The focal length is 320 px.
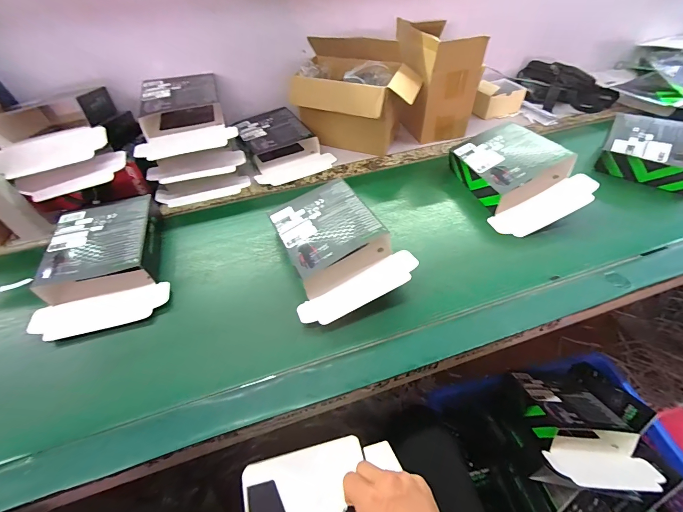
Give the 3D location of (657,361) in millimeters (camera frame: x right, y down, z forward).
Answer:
(1174, 391, 1206)

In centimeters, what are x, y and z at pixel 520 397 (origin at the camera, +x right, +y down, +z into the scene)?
(39.8, 31.5, 72.0)

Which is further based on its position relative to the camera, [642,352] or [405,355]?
[642,352]

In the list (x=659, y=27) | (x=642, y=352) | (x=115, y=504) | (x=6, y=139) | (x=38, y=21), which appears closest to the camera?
(x=6, y=139)

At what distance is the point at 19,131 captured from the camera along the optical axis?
25.70 inches

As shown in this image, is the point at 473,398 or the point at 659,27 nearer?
the point at 473,398

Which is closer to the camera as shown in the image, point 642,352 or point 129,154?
point 129,154

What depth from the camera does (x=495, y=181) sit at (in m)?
0.642

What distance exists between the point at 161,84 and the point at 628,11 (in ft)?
4.712

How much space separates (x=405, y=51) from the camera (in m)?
0.853

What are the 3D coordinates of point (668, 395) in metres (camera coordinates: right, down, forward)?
(1.085, 0.464, 1.076)

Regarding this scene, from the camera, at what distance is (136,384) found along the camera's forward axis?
0.507 m

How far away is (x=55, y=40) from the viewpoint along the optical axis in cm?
74.6

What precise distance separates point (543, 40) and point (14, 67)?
150.2 centimetres

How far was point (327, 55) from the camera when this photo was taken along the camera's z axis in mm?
798

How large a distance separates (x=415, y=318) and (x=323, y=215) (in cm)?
23.3

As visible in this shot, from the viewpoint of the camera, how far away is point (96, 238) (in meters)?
0.574

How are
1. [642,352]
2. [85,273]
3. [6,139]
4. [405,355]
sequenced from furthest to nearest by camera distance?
[642,352], [6,139], [85,273], [405,355]

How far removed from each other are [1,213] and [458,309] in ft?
2.837

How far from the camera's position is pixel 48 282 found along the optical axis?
20.64 inches

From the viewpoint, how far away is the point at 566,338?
1.293 metres

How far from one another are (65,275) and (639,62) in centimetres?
175.8

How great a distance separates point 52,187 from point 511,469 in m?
1.100
